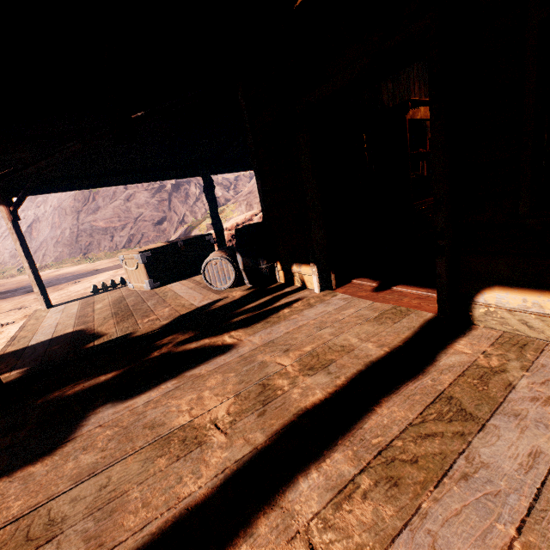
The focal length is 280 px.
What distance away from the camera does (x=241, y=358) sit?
2.51 meters

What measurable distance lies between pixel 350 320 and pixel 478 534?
190cm

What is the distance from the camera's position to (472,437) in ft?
4.46

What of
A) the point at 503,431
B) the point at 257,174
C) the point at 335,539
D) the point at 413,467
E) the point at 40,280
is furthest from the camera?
the point at 40,280

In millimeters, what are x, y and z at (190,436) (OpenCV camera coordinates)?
(-526, 1001, 1709)

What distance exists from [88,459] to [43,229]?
171 feet

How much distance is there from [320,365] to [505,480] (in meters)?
1.19

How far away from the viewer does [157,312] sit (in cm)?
432

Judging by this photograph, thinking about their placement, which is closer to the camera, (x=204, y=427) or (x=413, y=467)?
(x=413, y=467)

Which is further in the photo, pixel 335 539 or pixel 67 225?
pixel 67 225

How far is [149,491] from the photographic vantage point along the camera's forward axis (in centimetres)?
140

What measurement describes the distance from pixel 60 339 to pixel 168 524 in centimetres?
374

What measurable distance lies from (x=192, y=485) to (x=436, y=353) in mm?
1805

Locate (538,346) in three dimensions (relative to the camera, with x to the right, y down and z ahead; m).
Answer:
(1.82, 0.50, 1.90)

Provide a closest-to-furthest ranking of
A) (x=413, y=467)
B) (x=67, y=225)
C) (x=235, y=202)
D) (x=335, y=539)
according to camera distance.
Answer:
(x=335, y=539)
(x=413, y=467)
(x=235, y=202)
(x=67, y=225)

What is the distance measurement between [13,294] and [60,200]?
35049 mm

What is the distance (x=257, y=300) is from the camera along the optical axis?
157 inches

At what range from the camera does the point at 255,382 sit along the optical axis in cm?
209

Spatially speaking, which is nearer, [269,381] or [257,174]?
[269,381]

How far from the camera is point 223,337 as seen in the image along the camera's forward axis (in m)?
2.97

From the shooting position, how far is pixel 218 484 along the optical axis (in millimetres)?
1370

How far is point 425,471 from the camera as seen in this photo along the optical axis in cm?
125

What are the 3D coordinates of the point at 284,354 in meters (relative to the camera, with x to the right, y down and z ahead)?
(0.09, 0.70, 2.43)
